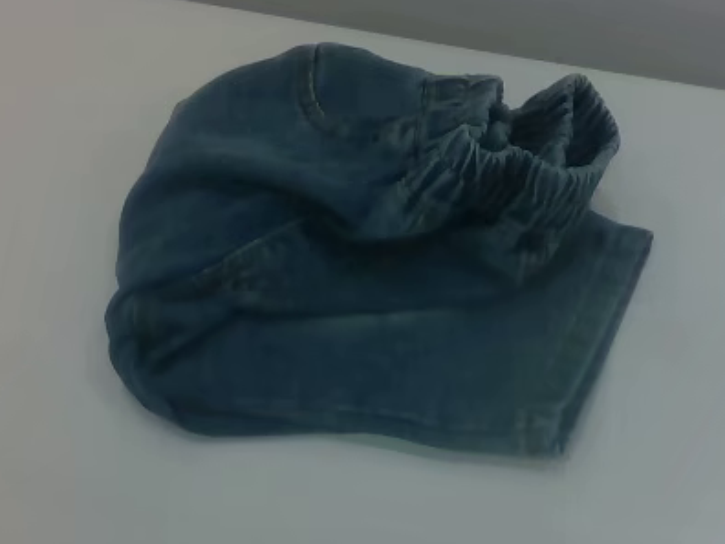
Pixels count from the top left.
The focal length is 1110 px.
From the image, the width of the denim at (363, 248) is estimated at 28.3 centimeters.
